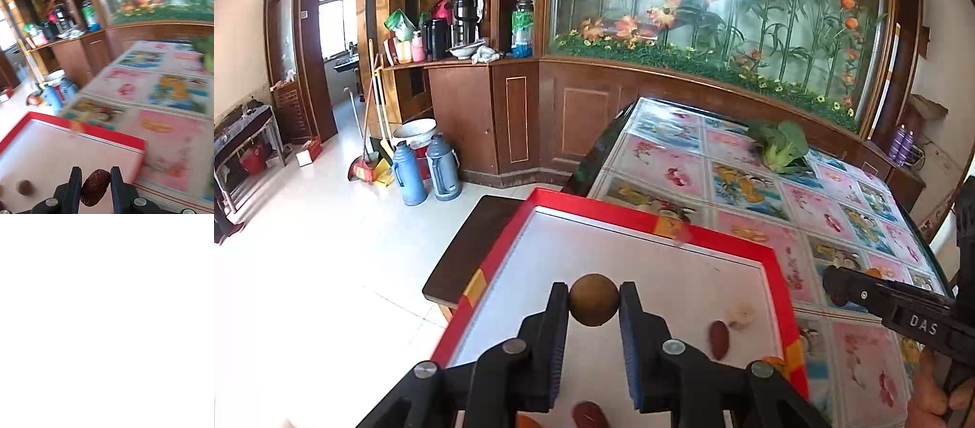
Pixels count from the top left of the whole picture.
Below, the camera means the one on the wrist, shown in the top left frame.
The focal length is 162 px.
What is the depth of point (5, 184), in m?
0.238
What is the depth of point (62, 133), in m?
0.289
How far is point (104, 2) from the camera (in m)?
1.055
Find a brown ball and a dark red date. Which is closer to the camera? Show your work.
Brown ball: at (24, 187), depth ≈ 20.2 cm
Dark red date: at (95, 187), depth ≈ 11.0 cm
Compare the depths: 11.0 < 20.2
Answer: dark red date
